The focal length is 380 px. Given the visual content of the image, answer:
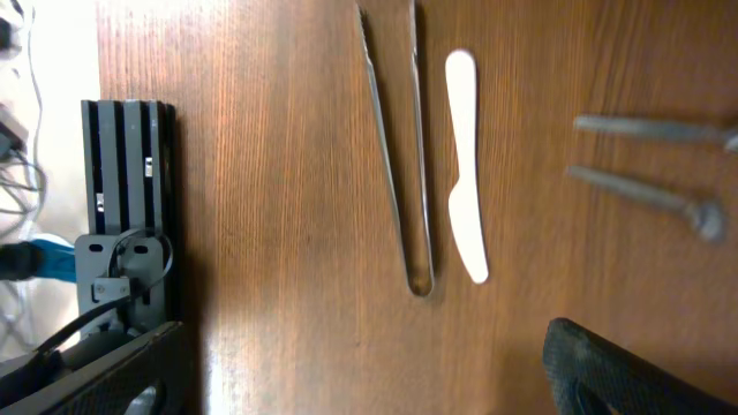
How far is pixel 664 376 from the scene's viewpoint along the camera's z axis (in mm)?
64

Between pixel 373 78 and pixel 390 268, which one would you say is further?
pixel 390 268

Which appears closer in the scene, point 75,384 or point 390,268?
point 75,384

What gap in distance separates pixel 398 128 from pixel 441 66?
5.6cm

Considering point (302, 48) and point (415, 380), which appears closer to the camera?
point (302, 48)

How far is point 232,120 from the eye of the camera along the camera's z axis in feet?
0.96

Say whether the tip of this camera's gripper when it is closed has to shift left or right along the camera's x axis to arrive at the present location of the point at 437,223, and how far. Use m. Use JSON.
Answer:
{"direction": "right", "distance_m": 0.054}

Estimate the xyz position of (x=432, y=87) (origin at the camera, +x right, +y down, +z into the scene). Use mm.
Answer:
(48, -92, 284)

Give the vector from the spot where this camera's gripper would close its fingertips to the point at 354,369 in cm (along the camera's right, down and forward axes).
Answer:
(-1.2, 9.9, 21.4)

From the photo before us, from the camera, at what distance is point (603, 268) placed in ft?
0.96

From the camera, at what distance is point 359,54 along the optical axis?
0.933 ft

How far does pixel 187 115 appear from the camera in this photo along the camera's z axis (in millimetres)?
295

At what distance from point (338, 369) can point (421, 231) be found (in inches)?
5.29

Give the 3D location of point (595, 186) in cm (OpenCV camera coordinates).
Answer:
(17.3, -1.7, 28.6)

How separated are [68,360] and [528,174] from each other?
331 millimetres

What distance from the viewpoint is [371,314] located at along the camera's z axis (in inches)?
11.96

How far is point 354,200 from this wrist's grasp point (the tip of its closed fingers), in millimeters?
205

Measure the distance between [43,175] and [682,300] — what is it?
523 mm

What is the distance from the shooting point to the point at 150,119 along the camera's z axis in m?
0.28

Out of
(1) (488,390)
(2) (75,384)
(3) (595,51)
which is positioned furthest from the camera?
(1) (488,390)

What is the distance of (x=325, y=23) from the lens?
0.28 metres

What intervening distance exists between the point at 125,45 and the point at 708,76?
44.5 cm

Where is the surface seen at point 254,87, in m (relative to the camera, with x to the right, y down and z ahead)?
(-0.090, -0.095, 0.290)

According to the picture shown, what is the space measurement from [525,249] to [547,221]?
2.7 centimetres

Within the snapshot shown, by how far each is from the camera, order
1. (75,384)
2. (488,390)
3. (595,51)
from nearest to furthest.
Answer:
(75,384) < (595,51) < (488,390)

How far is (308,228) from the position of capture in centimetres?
30.0

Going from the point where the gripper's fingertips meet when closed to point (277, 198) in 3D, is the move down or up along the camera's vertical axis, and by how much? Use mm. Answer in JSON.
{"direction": "up", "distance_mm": 41}
